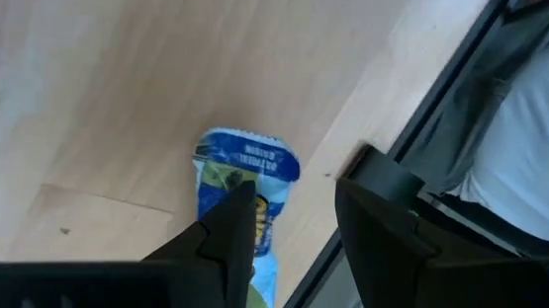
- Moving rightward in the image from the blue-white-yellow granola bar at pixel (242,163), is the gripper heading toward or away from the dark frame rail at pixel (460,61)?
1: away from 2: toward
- 2: toward
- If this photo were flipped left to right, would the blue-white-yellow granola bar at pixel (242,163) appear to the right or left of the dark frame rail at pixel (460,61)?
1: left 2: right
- 2: right
